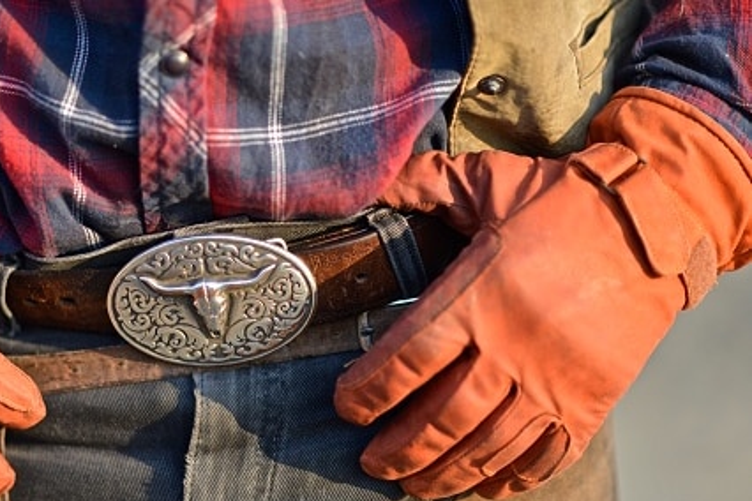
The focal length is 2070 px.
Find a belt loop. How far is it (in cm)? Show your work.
Location: (399, 249)
Edge pixels: (382, 209), (419, 293)
Apparent span = √((419 − 382)² + (293 − 209)²) = 92 px
Actual span ≈ 4.3 cm
Depth = focal length × actual span / apparent span = 2070 × 4.3 / 92 = 96.8 cm
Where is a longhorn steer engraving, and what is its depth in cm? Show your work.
Location: (209, 295)
Edge pixels: (140, 279), (274, 269)
Apparent span = √((274 − 140)² + (279 − 269)²) = 134 px
Actual span ≈ 6.2 cm
Depth = focal length × actual span / apparent span = 2070 × 6.2 / 134 = 95.8 cm
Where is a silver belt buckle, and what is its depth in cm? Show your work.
Location: (212, 299)
Edge pixels: (108, 307), (315, 291)
Apparent span = √((315 − 108)² + (307 − 291)²) = 208 px
Actual span ≈ 9.5 cm
Depth = focal length × actual span / apparent span = 2070 × 9.5 / 208 = 94.5 cm
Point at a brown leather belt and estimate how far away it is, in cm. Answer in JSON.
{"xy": [329, 263], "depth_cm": 95.6}
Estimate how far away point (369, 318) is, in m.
0.97
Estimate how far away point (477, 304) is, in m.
0.92
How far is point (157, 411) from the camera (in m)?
0.99
